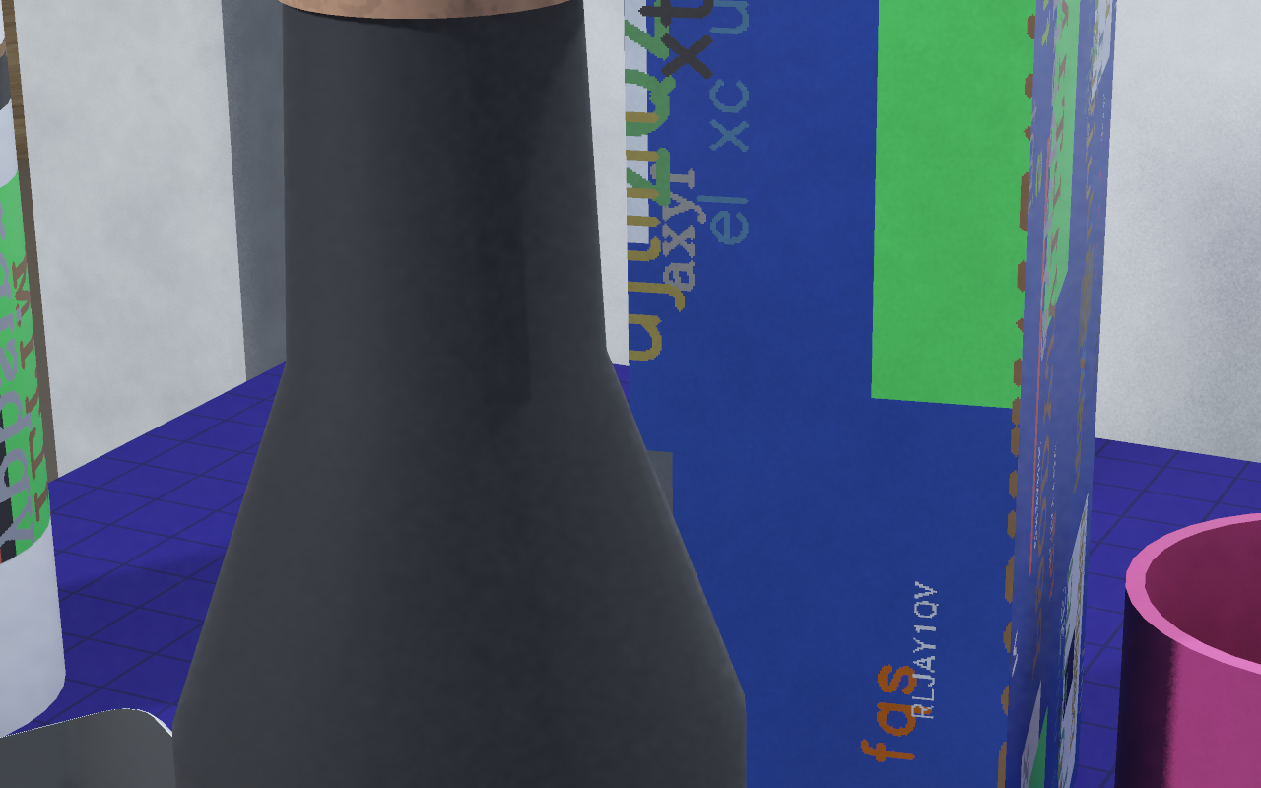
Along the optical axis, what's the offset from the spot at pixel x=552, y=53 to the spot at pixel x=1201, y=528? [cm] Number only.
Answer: 19.0
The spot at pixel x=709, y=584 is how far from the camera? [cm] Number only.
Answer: 38.4
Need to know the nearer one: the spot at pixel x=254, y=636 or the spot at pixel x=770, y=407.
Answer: spot at pixel x=254, y=636
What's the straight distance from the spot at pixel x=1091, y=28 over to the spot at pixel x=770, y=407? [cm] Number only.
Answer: 10.8
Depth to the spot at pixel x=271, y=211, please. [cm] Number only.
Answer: 151.7
